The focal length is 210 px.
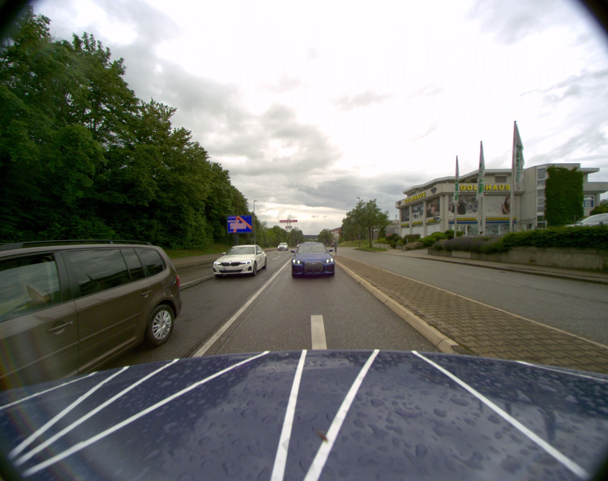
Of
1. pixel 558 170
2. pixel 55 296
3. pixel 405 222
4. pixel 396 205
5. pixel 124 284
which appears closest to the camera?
pixel 55 296

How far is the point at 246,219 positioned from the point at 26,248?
2111 centimetres

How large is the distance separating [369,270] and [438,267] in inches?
194

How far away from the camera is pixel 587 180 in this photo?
117 feet

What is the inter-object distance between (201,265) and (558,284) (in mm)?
19622

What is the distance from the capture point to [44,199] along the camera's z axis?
14.3 meters

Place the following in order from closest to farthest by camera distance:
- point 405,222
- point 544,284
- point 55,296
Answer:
point 55,296, point 544,284, point 405,222

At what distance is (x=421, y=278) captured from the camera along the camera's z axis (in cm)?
862

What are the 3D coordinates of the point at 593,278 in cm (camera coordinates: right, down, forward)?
(1130, 138, 837)

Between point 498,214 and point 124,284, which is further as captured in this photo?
point 498,214

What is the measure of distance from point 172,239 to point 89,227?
8289 millimetres

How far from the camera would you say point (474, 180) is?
36.7 m

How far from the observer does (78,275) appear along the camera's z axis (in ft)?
11.6

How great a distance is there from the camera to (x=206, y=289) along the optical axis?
7.87 meters

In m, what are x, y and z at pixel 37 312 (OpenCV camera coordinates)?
(-2.43, 0.63, 1.94)

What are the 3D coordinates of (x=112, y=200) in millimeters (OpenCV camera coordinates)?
(-15402, -3403, 17034)

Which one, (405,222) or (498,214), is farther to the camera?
(405,222)

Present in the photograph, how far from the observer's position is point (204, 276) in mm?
11228

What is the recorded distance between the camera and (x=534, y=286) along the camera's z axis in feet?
24.5

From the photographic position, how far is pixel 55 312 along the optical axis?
6.58ft

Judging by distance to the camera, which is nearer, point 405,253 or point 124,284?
point 124,284

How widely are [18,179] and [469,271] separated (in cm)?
2599

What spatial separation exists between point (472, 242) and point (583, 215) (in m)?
39.7
